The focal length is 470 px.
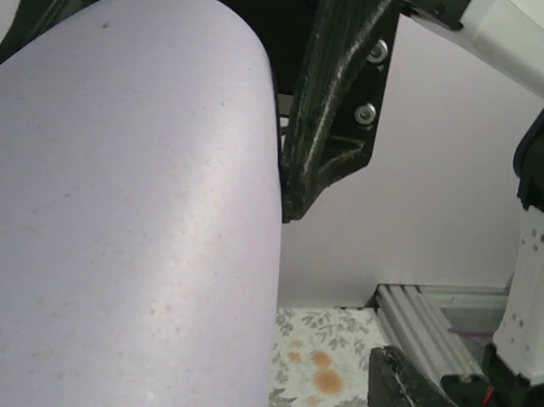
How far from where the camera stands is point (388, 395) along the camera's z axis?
0.07m

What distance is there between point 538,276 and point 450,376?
11.06 inches

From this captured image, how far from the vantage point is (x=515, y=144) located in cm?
75.1

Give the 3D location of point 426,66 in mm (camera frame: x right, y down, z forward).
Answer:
(224, -198, 665)

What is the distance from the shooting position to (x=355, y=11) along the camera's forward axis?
124 millimetres

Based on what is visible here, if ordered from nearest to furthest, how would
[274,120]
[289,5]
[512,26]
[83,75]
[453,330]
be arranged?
[83,75] → [274,120] → [289,5] → [512,26] → [453,330]

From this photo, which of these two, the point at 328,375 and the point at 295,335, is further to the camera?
the point at 295,335

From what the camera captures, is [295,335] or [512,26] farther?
[295,335]

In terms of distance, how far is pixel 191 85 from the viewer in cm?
8.5

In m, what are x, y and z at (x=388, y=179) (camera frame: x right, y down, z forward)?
(0.187, -0.038, 0.740)

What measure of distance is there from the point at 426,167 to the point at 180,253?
2.399 feet

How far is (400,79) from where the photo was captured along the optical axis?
666mm

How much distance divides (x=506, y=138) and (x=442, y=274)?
0.885 ft

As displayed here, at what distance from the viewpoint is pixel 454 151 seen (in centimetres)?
73.8

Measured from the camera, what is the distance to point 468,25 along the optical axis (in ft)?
0.85

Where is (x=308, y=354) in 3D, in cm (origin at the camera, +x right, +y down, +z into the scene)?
(5.2, 21.3, 65.7)

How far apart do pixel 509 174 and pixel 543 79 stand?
53.1 centimetres

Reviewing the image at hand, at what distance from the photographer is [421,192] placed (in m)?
0.76

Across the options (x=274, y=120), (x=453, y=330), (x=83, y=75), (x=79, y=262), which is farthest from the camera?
(x=453, y=330)

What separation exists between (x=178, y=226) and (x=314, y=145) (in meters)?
0.05

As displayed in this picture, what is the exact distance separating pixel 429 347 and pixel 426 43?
44.8 centimetres

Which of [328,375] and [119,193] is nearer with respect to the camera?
[119,193]

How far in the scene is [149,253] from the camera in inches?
2.30
